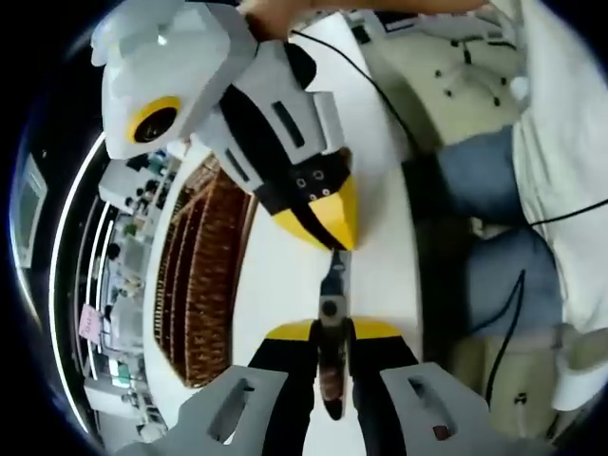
Is the metal utensil at x=332, y=290 out past 0.06m from the camera? Write 1 for yes and 0 for no.
1
Does the white counter at x=286, y=275 sit beyond the 0.3m mark from the camera? Write 1 for yes and 0 for no.
0
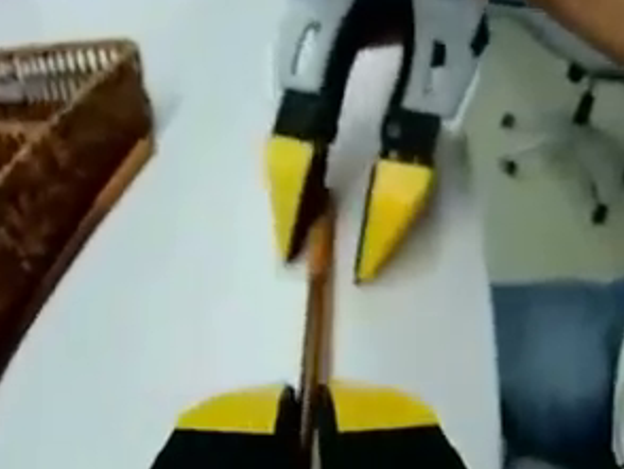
Is the office chair at x=588, y=113 out past 3m from the camera? Write 1 for yes and 0 for no.
0
Does the white table at x=198, y=32 sit beyond the 0.71m mark from the camera? Write 1 for yes and 0 for no.
0
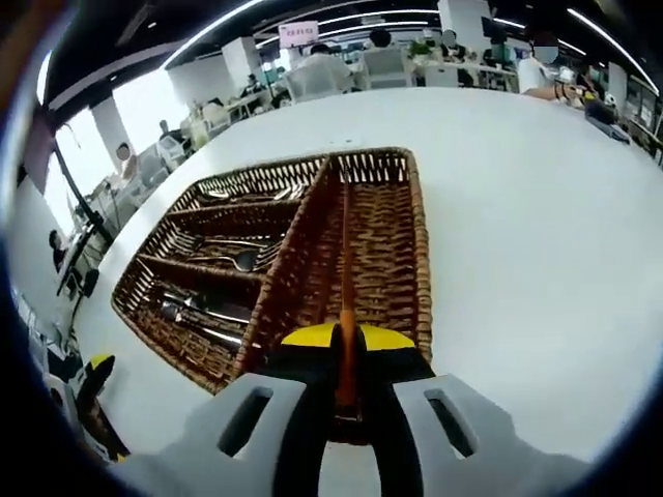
Is the brown wicker tray at x=420, y=269 out past 0.07m from the camera? Write 1 for yes and 0 for no.
1
Does the spot at x=305, y=259 sit beyond the 0.4m mark from the camera? Write 1 for yes and 0 for no.
0
